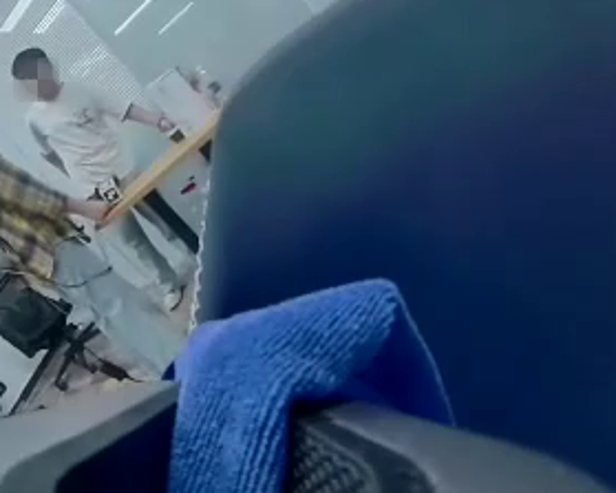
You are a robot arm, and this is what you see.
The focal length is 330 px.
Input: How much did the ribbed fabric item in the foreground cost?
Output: Can't tell from the photo.
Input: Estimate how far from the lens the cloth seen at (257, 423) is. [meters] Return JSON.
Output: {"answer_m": 0.07}
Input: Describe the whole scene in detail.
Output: A blue ribbed cloth is draped over a grey and black part in the foreground, with a large, smooth dark blue surface filling the right side. In the tilted background on the left, a person in a white top and light trousers stands by a wood-edged table, and part of someone in a plaid shirt is visible at the left edge. The room has pale walls and bright strip lights.
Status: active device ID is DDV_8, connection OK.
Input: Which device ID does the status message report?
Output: The status message reports device ID DDV_8.
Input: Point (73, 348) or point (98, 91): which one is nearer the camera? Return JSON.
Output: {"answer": "point (98, 91)"}
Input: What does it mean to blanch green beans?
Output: Boil briefly, then cool in ice water.
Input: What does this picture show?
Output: It shows a close-up of a blue cloth hanging over a grey part beside a big dark blue surface, with people near a table in a bright room behind.
